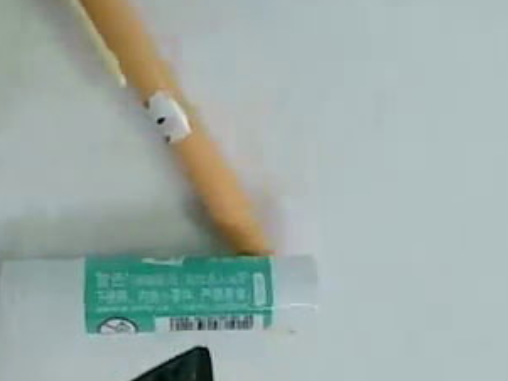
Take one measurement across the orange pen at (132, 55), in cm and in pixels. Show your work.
Real size ≈ 1.4 cm
Endpoints: (112, 68), (152, 44)
Apparent size = sqrt((152 - 112)^2 + (68 - 44)^2) = 47 px
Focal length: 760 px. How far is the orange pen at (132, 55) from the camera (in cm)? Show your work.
Depth = focal length * real size / apparent size = 760 * 1.4 / 47 = 22.6 cm
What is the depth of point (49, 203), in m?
0.232
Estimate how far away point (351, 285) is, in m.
0.267
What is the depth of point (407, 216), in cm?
26.8
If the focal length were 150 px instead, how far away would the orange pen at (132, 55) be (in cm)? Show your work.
Depth = focal length * real size / apparent size = 150 * 1.4 / 47 = 4.5 cm
